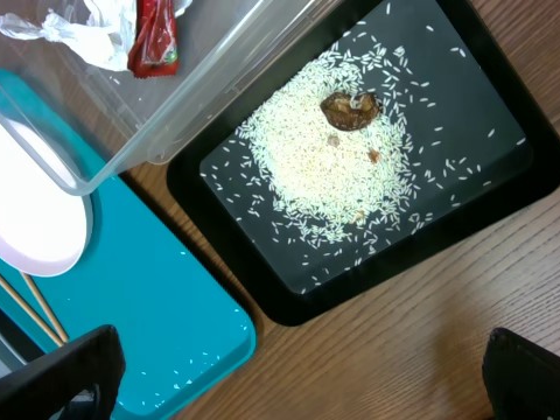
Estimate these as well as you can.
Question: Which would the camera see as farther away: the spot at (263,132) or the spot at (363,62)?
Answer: spot at (263,132)

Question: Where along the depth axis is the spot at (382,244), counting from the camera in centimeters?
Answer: 33.5

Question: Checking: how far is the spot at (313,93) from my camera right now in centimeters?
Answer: 31.0

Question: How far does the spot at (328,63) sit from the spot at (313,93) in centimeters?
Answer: 2.6

